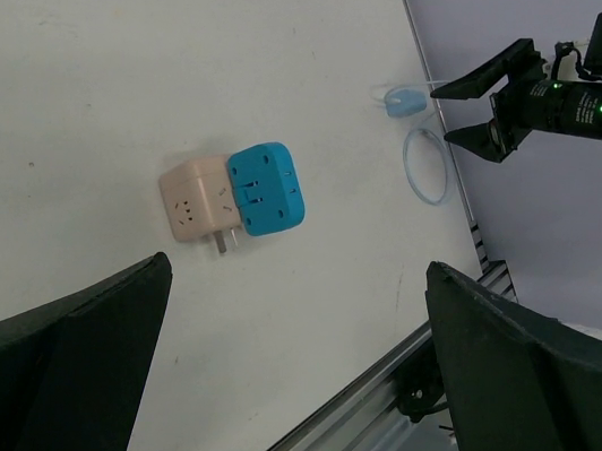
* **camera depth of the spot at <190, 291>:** 37.4 centimeters
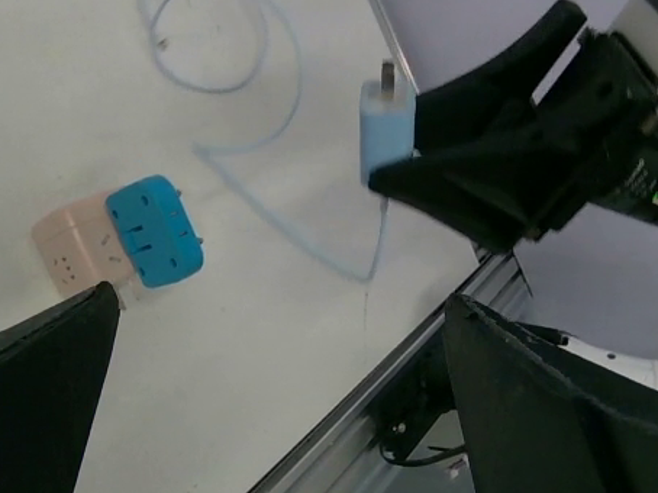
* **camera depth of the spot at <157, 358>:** 42.3 centimeters
